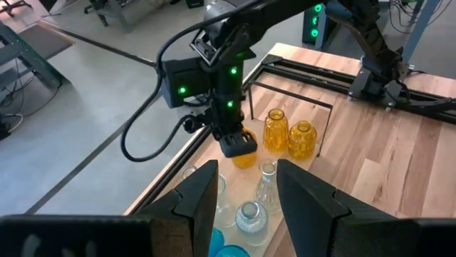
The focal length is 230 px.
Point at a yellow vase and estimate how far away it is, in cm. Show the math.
Position in the image: (303, 132)
Edge pixels: (289, 140), (315, 140)
Apparent span = 315 - 289 = 26 px
Real span ~ 5.7 cm
Depth = focal length * real span / apparent span = 230 * 5.7 / 26 = 50.4 cm
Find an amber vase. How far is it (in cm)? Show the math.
Position in the image: (274, 138)
Edge pixels: (264, 130), (287, 131)
Apparent span = sqrt((287 - 264)**2 + (131 - 130)**2) = 23 px
Real span ~ 5.2 cm
Depth = focal length * real span / apparent span = 230 * 5.2 / 23 = 52.0 cm
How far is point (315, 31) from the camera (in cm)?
211.5
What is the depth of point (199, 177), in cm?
8.4
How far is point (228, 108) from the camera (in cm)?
38.0
